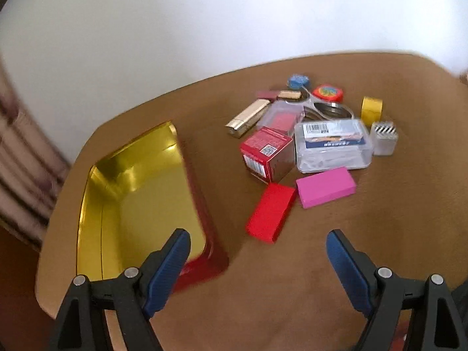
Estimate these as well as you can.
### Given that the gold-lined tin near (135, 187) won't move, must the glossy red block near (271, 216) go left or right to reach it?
left

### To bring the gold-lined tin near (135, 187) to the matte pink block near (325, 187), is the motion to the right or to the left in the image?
right

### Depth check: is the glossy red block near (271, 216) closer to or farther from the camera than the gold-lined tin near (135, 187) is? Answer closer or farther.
closer

